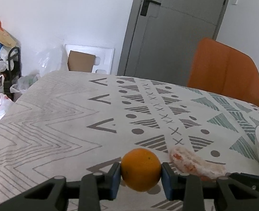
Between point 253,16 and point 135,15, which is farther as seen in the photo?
point 135,15

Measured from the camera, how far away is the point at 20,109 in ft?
0.852

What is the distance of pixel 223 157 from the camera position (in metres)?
0.250

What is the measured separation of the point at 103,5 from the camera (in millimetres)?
1356

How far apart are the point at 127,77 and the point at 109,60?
1.205 metres

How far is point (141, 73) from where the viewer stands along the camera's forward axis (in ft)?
5.590

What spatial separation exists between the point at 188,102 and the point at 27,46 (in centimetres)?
162.0

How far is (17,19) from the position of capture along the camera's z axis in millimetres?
1281

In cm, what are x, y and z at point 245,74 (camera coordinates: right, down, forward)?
(57.6, -17.4, 75.0)

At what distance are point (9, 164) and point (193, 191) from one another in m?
0.196

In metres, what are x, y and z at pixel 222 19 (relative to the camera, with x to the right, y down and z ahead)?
(0.903, -0.893, 1.449)

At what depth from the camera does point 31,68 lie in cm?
148.8

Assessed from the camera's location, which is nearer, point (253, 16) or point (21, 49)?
point (253, 16)

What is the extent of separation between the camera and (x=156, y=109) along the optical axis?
0.336 metres

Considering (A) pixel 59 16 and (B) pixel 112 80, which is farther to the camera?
(A) pixel 59 16

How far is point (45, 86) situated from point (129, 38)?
1322 millimetres

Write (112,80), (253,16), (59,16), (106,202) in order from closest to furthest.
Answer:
(106,202) < (112,80) < (253,16) < (59,16)

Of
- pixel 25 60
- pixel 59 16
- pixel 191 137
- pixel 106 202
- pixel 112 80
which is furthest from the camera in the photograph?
pixel 25 60

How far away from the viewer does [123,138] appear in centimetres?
24.4

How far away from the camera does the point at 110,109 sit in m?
0.306

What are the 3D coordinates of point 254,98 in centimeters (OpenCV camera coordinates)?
(62.5, -5.2, 73.4)

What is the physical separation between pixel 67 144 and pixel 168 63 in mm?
1599

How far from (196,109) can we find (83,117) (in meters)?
0.241
